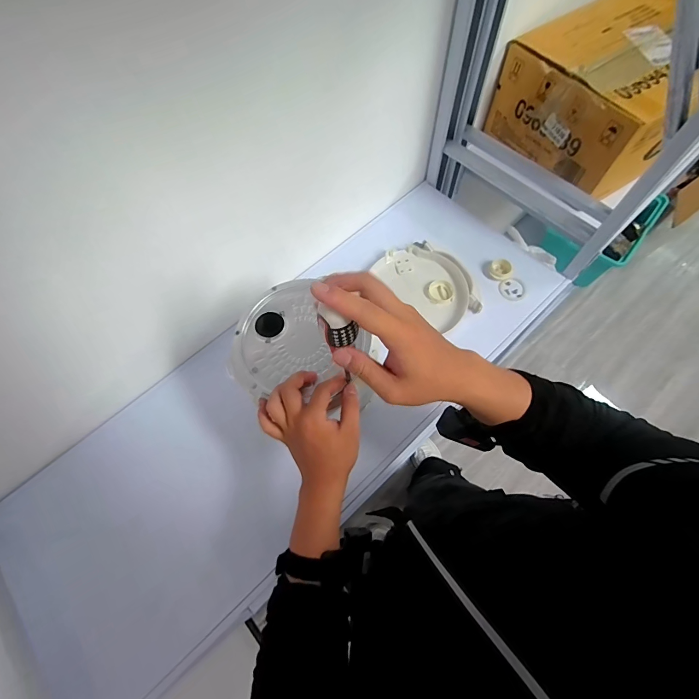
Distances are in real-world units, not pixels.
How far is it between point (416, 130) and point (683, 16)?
16.11 inches

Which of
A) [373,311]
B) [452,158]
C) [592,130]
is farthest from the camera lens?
[452,158]

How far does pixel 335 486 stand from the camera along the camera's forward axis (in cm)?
42.3

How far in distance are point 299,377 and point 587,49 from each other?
3.149 feet

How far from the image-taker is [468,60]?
645 mm

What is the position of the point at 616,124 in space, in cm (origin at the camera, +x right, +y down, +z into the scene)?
(49.3, -41.6, 66.7)

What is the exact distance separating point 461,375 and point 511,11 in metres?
0.975

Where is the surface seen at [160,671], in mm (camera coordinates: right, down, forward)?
(-314, 534, 599)

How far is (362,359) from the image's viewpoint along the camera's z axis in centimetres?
32.0

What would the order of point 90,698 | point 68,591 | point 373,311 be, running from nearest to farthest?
point 373,311 → point 90,698 → point 68,591

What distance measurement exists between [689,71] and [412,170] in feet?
1.488

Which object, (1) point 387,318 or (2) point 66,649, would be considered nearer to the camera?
(1) point 387,318

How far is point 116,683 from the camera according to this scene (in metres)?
0.570

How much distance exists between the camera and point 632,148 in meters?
0.747

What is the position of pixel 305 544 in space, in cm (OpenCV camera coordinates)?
(-5.0, 22.2, 41.0)

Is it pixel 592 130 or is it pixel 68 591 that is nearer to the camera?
pixel 68 591

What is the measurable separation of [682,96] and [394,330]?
0.539 metres

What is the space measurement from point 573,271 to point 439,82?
0.463 m

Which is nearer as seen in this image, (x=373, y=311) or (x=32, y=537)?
(x=373, y=311)

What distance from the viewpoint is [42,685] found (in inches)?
21.62

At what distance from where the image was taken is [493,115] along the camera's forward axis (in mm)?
883

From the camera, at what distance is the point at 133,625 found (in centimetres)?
61.4

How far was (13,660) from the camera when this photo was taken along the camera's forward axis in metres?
0.554
